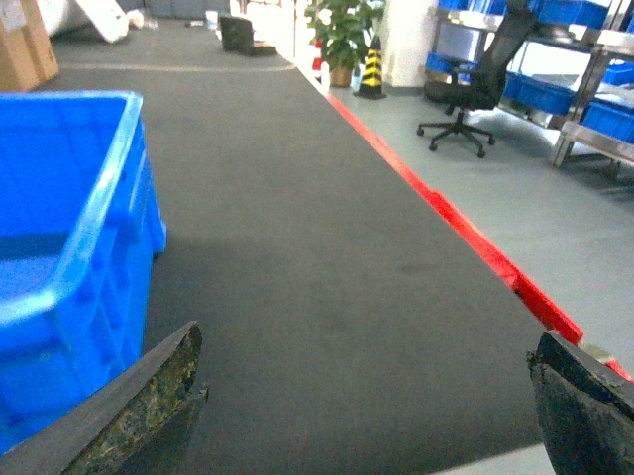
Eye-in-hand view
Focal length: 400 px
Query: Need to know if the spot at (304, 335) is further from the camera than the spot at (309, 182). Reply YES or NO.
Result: NO
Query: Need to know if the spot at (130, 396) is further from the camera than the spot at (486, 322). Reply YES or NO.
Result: NO
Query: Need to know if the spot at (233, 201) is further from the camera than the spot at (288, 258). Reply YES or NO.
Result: YES
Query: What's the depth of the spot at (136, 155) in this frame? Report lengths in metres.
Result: Roughly 0.343 metres
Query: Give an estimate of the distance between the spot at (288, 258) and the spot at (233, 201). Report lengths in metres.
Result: Roughly 0.173 metres
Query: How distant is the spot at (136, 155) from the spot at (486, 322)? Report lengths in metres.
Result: Roughly 0.384 metres
